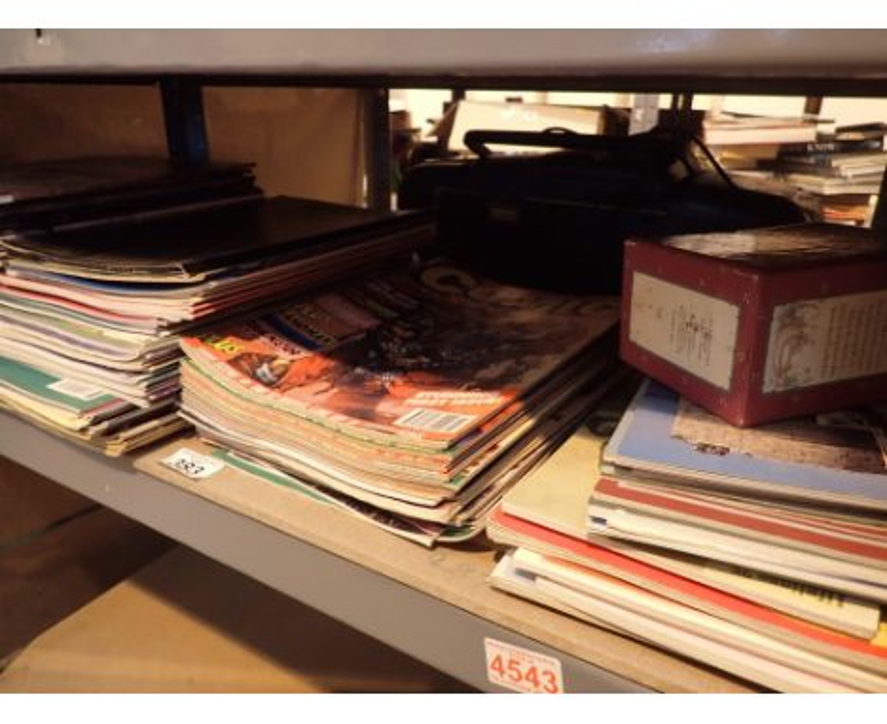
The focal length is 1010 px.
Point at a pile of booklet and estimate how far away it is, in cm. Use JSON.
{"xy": [402, 391], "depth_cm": 63.8}
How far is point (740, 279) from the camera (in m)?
0.541
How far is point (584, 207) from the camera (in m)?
0.846
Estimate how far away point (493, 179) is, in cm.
93.5
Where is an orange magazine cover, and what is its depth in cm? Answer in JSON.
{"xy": [406, 351], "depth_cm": 70.5}
